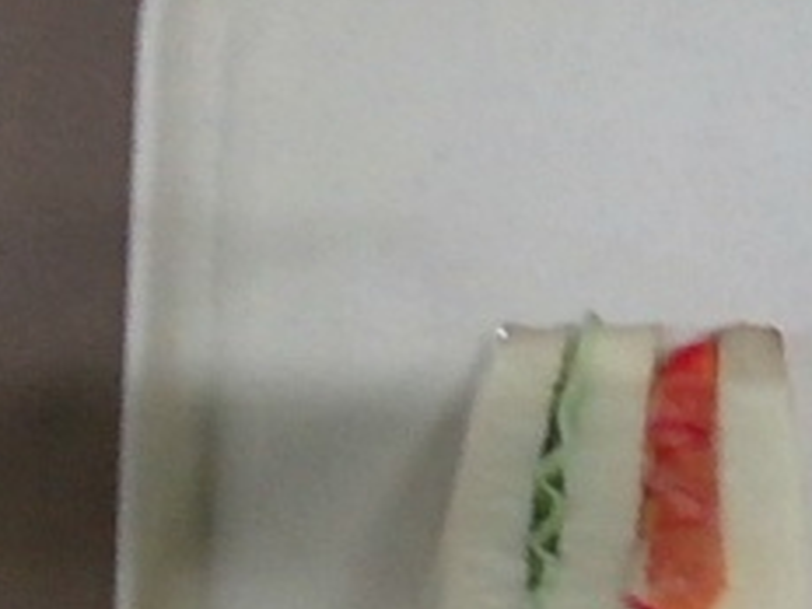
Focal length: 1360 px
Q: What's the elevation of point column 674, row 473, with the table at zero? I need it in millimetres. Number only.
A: 49
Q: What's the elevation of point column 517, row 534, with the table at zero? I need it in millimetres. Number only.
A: 56
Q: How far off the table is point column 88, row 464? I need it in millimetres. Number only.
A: 0
